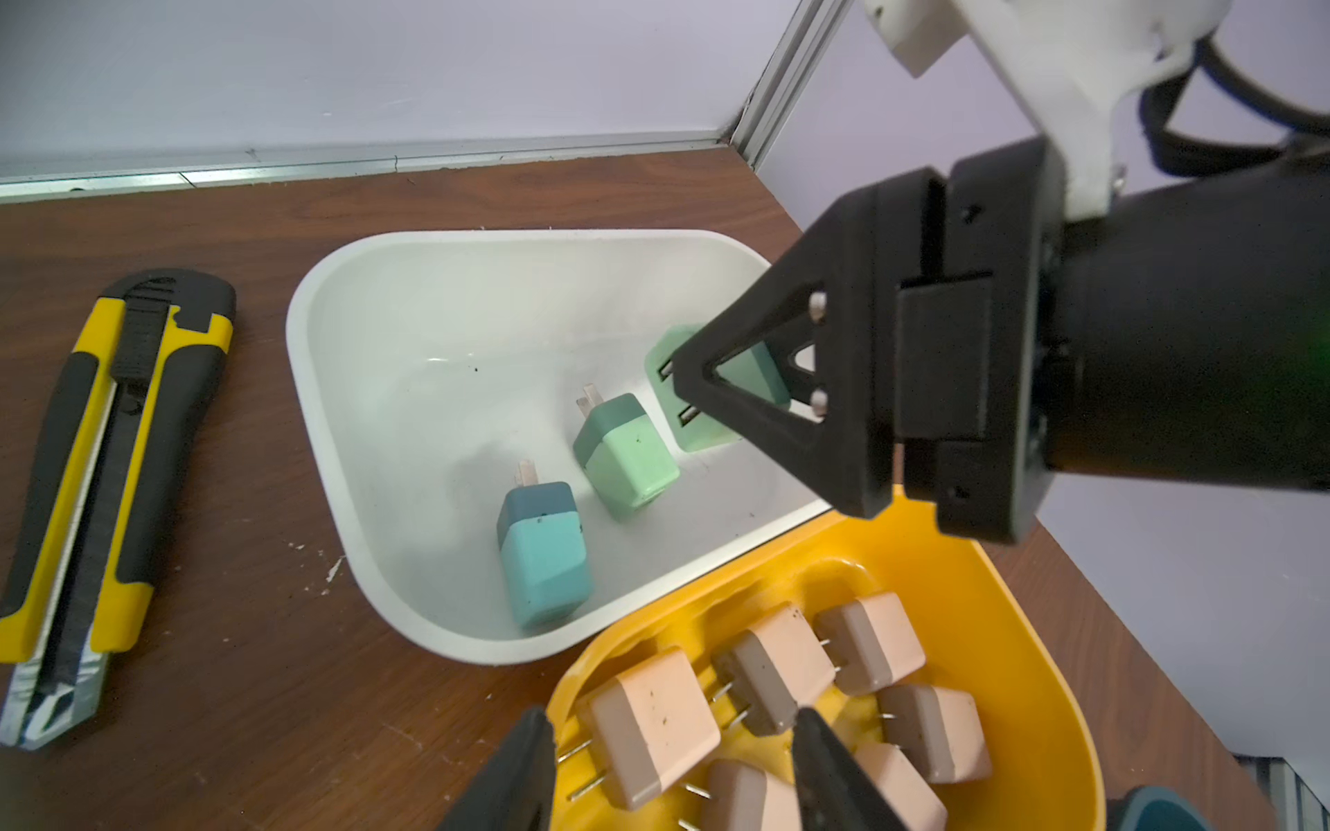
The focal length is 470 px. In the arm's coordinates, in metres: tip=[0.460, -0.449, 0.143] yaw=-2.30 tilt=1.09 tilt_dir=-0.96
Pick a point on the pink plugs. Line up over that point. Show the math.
Pink plugs: pixel (652, 719)
Where the gripper would land: (547, 746)
Offset right in the picture ≈ 0.032 m
Offset up in the picture ≈ 0.007 m
Picture right, in the arm's axes = (cos(yaw), sin(yaw)) = (cos(-2.30), sin(-2.30)) = (-0.666, -0.746)
Picture up, in the arm's axes = (-sin(yaw), cos(yaw)) = (0.746, -0.666)
Move = offset right * picture right + offset up * picture up = 0.032 * (-0.666, -0.746) + 0.007 * (0.746, -0.666) = (-0.016, -0.029) m
Target = tip + move = (0.460, -0.449) + (-0.016, -0.029) = (0.444, -0.478) m
Length of the move = sqrt((-0.016)^2 + (-0.029)^2) = 0.033 m
Lined up to begin with (within 0.02 m)? 0.033 >= 0.02, so no
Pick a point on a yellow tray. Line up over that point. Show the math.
Yellow tray: pixel (1006, 611)
Where the gripper would land: (547, 746)
Offset right in the picture ≈ 0.213 m
Offset up in the picture ≈ 0.055 m
Picture right, in the arm's axes = (cos(yaw), sin(yaw)) = (cos(-2.30), sin(-2.30)) = (-0.666, -0.746)
Picture up, in the arm's axes = (-sin(yaw), cos(yaw)) = (0.746, -0.666)
Move = offset right * picture right + offset up * picture up = 0.213 * (-0.666, -0.746) + 0.055 * (0.746, -0.666) = (-0.101, -0.196) m
Target = tip + move = (0.460, -0.449) + (-0.101, -0.196) = (0.359, -0.645) m
Length of the move = sqrt((-0.101)^2 + (-0.196)^2) = 0.220 m
Lined up to begin with (within 0.02 m)? 0.220 >= 0.02, so no
